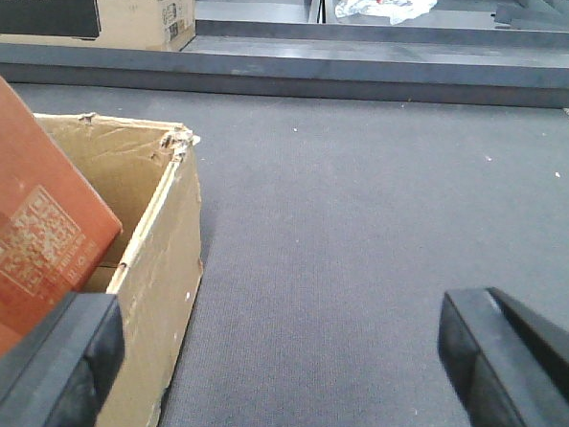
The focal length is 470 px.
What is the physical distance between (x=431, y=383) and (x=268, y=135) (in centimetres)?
47.3

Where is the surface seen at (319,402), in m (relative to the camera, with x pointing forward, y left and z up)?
(0.420, -0.030, -0.164)

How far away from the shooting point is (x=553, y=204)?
25.63 inches

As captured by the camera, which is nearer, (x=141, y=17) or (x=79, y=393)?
(x=79, y=393)

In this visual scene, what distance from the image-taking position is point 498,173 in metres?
0.706

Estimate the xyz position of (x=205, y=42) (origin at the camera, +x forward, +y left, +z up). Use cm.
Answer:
(102.3, 17.3, 37.5)

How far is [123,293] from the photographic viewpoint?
0.852 feet

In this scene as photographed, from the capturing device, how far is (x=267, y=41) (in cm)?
104.1

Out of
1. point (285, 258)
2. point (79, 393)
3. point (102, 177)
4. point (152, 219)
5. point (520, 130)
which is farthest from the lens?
point (520, 130)

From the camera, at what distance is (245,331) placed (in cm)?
47.9

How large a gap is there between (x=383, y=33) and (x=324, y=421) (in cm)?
90.9

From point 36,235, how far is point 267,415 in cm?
24.4

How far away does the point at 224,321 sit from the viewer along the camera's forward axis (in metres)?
0.487

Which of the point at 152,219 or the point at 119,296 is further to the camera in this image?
the point at 152,219

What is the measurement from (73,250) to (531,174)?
2.105 ft

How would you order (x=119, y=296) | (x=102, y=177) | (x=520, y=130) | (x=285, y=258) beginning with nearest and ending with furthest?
(x=119, y=296) → (x=102, y=177) → (x=285, y=258) → (x=520, y=130)

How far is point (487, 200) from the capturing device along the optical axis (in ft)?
2.154

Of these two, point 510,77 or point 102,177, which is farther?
point 510,77

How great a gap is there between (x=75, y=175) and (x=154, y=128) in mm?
100

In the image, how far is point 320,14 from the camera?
125.5 cm

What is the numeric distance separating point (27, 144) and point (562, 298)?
20.80 inches

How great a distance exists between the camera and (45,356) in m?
0.085

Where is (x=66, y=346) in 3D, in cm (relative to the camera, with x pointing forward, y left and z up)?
(8.8, 4.0, -2.4)
